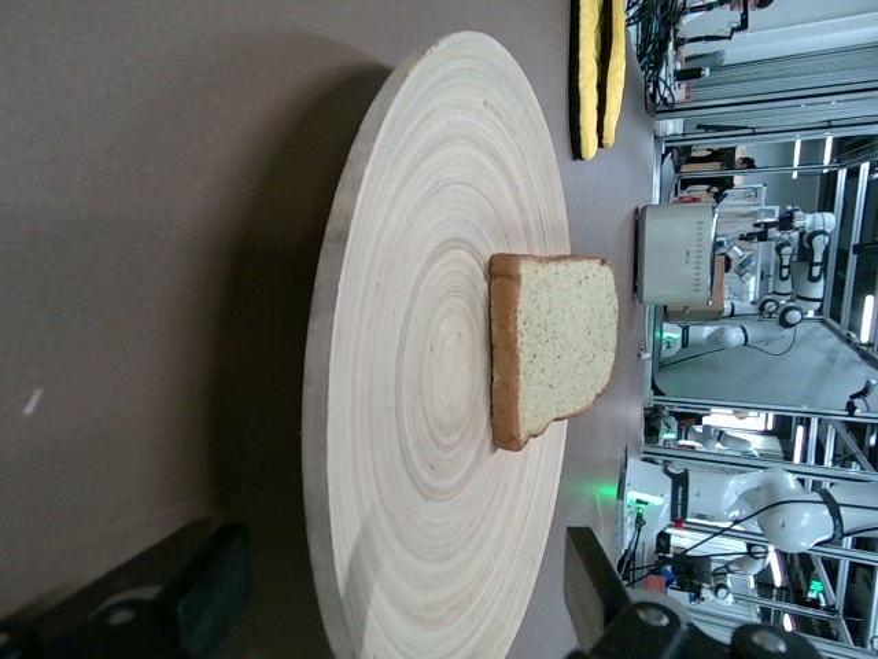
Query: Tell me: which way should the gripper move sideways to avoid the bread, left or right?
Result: left
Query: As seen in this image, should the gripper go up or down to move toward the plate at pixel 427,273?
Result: up
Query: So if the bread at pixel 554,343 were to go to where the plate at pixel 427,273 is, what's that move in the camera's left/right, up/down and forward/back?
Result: 7.7 centimeters to the left, 3.2 centimeters up, 9.8 centimeters back
